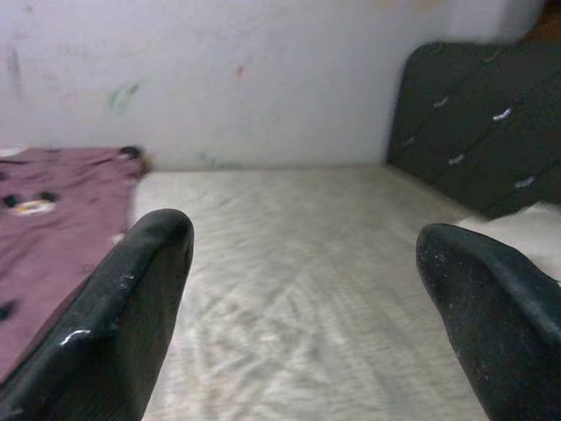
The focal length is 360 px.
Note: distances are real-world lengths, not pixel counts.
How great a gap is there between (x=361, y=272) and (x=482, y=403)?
0.83 metres

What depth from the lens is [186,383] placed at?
1.840ft

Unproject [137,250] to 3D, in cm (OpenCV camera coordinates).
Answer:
(-3.0, 0.8, 7.4)

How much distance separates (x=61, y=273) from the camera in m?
0.74

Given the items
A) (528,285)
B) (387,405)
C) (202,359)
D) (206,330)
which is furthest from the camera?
(206,330)

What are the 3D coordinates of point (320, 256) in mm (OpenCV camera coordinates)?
(99, 120, 930)

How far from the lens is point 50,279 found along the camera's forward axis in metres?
0.73

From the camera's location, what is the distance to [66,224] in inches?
35.99

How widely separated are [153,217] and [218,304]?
2.214ft

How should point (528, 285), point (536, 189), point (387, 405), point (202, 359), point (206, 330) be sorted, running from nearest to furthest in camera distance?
point (528, 285) → point (387, 405) → point (202, 359) → point (206, 330) → point (536, 189)

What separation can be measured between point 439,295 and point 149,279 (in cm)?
7.0

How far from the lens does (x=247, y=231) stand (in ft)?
3.33

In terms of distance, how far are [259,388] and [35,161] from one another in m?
1.08

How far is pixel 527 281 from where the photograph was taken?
6.5cm

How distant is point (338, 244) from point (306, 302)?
0.28 meters

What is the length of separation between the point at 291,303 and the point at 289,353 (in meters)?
0.13

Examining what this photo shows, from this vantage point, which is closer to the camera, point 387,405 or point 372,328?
point 387,405

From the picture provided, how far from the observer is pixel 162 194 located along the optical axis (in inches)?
46.85

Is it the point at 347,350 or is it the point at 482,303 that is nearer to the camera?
the point at 482,303

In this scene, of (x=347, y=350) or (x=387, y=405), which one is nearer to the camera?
(x=387, y=405)

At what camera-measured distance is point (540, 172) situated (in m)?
1.02

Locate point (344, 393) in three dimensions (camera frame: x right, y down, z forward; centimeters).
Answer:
(10.0, 29.2, 56.9)

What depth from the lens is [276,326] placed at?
27.14 inches
